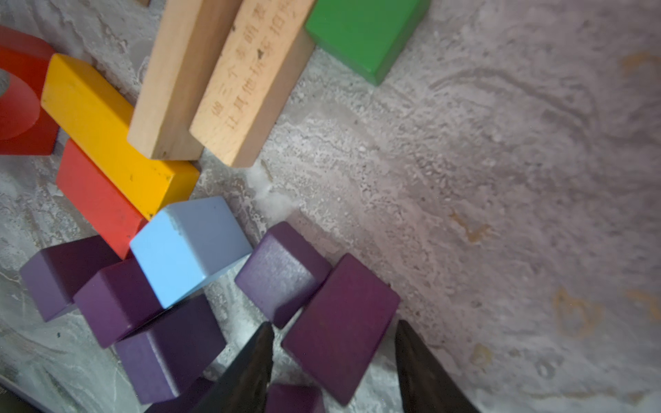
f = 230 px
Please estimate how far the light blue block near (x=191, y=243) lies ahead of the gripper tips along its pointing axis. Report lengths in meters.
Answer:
Estimated 0.009 m.
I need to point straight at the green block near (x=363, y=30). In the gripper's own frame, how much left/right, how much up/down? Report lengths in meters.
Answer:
Move 0.010 m to the right and 0.100 m up.
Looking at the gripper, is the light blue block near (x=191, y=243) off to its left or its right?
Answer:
That's left.
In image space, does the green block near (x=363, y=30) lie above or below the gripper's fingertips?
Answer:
The green block near (x=363, y=30) appears above the gripper's fingertips in the camera image.
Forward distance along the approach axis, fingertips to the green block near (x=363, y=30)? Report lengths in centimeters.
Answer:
2.5 cm along the approach axis.
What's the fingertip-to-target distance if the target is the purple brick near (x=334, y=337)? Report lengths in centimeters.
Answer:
About 1.2 cm from the purple brick near (x=334, y=337).
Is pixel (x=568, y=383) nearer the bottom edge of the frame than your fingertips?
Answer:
Yes.
